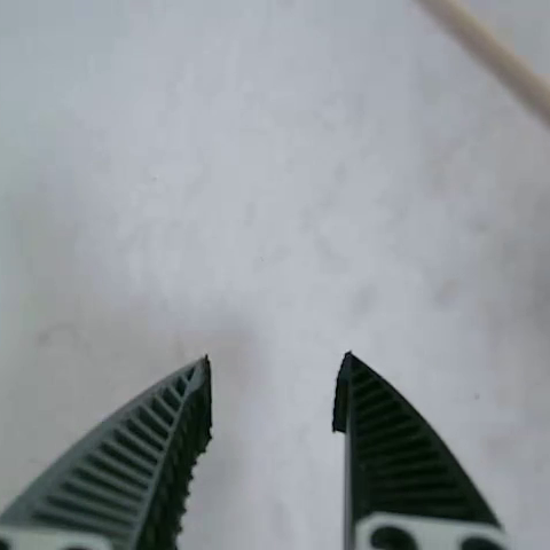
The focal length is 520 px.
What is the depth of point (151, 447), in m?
0.097
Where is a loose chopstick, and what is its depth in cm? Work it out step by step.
Position in the image: (520, 78)
Edge pixels: (509, 90), (529, 68)
Size in the image = sqrt((529 - 509)**2 + (90 - 68)**2) = 30 px
Physical size ~ 1.1 cm
Distance = focal length * physical size / size in the image = 520 * 1.1 / 30 = 19.1 cm
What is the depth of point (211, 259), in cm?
18.6
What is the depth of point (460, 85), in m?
0.187
